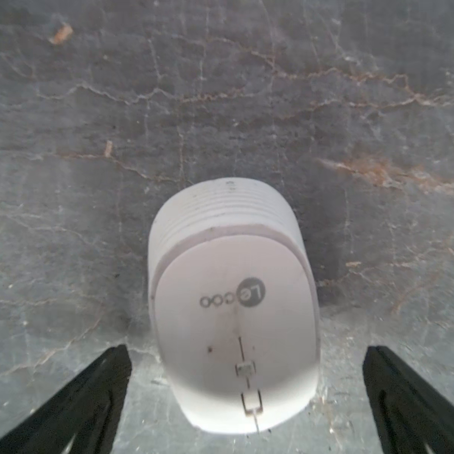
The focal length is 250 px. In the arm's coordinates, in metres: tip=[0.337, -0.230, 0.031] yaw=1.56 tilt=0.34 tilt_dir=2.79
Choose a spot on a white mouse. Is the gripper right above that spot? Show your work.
White mouse: pixel (229, 299)
Spot straight below the gripper: (242, 363)
Error right in the picture ≈ -0.005 m
Error up in the picture ≈ 0.029 m
Picture right, in the arm's axes = (cos(yaw), sin(yaw)) = (cos(1.56), sin(1.56)) = (0.011, 1.000)
Picture up, in the arm's axes = (-sin(yaw), cos(yaw)) = (-1.000, 0.011)
Move = error right × picture right + error up × picture up = -0.005 × (0.011, 1.000) + 0.029 × (-1.000, 0.011) = (-0.029, -0.005) m
Target = tip + move = (0.337, -0.230) + (-0.029, -0.005) = (0.308, -0.235) m
Distance to move = √((-0.029)² + (-0.005)²) = 0.029 m
Lined up (within 0.02 m)? 0.029 ≥ 0.02, so no
